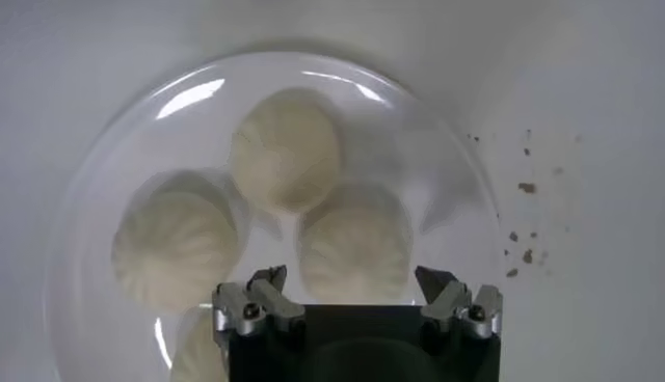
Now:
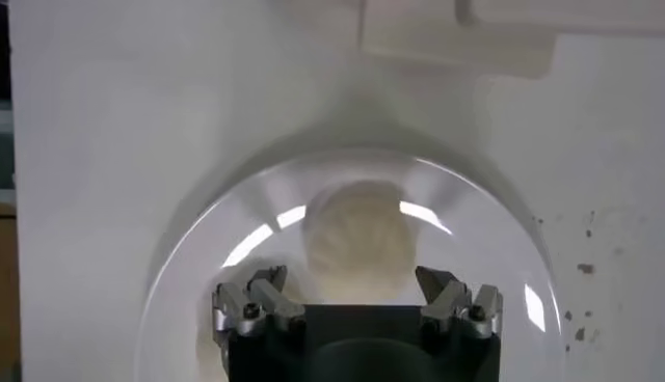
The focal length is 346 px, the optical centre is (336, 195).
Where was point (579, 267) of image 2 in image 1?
[520, 186]
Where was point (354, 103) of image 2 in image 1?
[286, 25]
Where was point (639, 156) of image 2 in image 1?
[569, 77]
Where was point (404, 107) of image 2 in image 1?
[334, 29]
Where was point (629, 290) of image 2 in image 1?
[572, 210]
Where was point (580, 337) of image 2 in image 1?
[528, 260]
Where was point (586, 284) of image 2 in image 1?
[528, 205]
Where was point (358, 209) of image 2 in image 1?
[287, 119]
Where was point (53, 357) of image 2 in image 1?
out of view
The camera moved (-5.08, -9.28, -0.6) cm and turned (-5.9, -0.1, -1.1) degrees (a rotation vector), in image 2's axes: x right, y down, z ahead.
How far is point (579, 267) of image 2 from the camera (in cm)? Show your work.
In image 1: (520, 186)
Lens distortion: small
Corrected for the turn = (520, 186) rotated by (5.9, 0.1, 1.1) degrees = (523, 154)
Parallax in y = 154 - 267 = -113 px
Pixels from centre = 154 - 195 = -41 px
Depth = (focal length * move down - pixels from centre * move ahead) / parallax = (346 * (-9.28) - (-41) * (-0.6)) / (-113) = (-3210.88 - 24.6) / (-113) = -3235.48 / (-113) = 28.6 cm
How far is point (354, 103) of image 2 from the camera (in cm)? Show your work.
In image 1: (286, 25)
Lens distortion: small
Corrected for the turn = (286, 25) rotated by (5.9, 0.1, 1.1) degrees = (287, -23)
Parallax in y = -23 - 103 = -126 px
Pixels from centre = -23 - 195 = -218 px
Depth = (focal length * move down - pixels from centre * move ahead) / parallax = (346 * (-9.28) - (-218) * (-0.6)) / (-126) = (-3210.88 - 130.8) / (-126) = -3341.68 / (-126) = 26.5 cm
